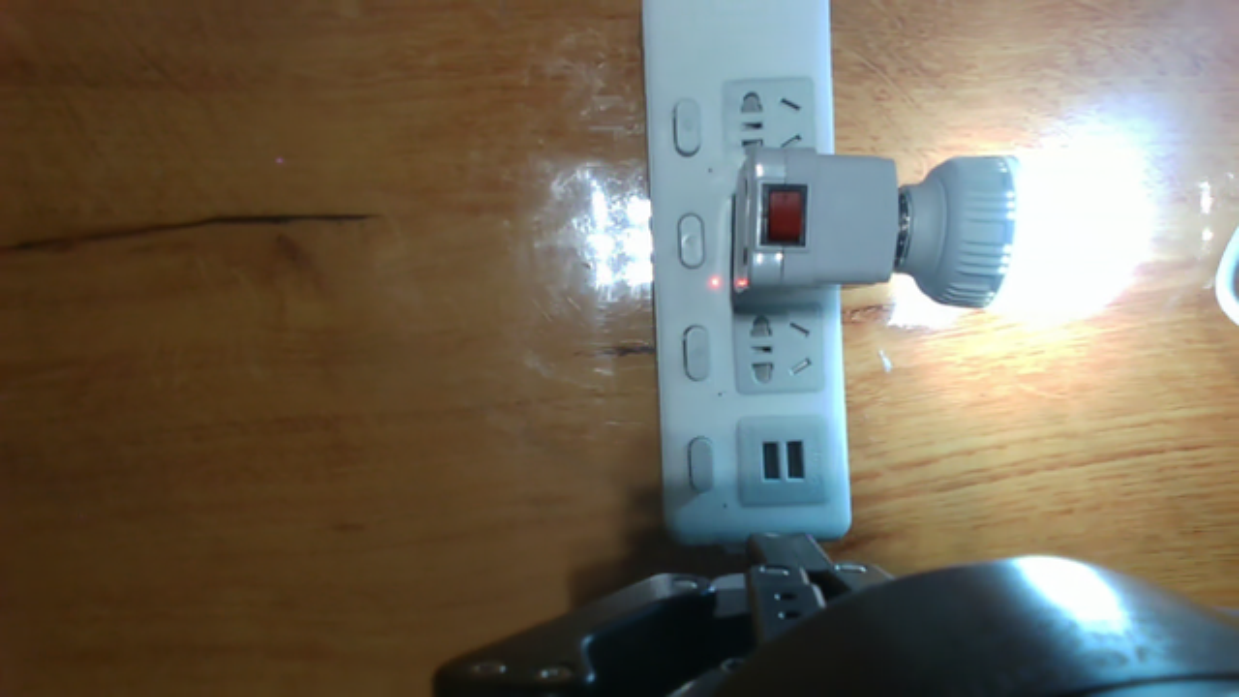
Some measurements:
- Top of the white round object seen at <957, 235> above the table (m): 0.095
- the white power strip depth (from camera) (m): 0.329
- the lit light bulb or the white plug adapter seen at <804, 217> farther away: lit light bulb
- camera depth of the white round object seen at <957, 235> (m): 0.268
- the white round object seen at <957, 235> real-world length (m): 0.046
